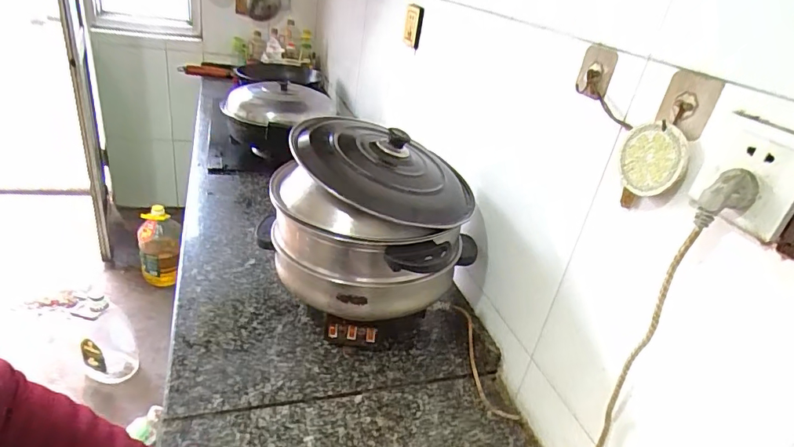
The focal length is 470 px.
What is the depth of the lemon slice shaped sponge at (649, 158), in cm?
49.7
